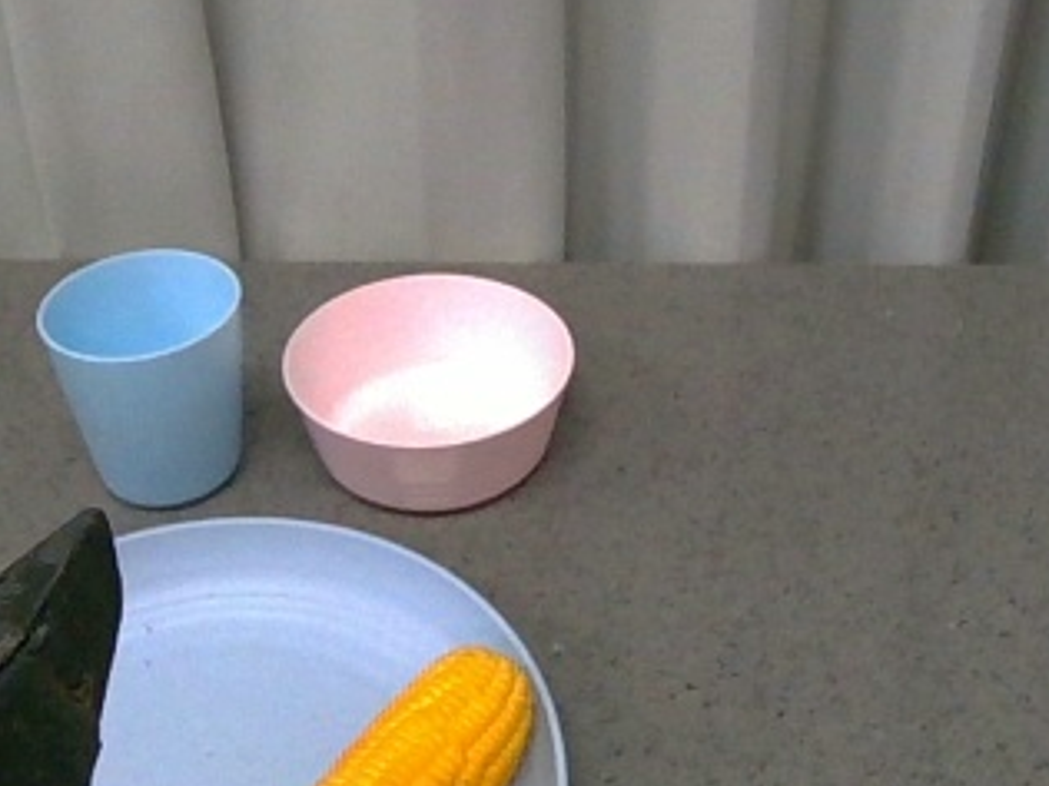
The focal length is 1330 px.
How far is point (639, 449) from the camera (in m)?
0.567
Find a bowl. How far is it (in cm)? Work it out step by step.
Pixel: (429, 379)
Endpoints: (290, 393), (562, 393)
Size in pixels = 562 - 290 = 272 px
Actual size ≈ 11.5 cm
Distance = focal length * actual size / size in pixels = 1330 * 11.5 / 272 = 56.2 cm
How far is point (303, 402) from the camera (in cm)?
55.7
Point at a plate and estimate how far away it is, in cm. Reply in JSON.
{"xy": [273, 631], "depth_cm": 47.1}
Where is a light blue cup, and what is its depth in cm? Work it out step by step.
Pixel: (147, 389)
Endpoints: (139, 253), (139, 505)
Size in pixels = 505 - 253 = 252 px
Actual size ≈ 10.4 cm
Distance = focal length * actual size / size in pixels = 1330 * 10.4 / 252 = 54.9 cm
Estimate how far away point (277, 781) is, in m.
0.416
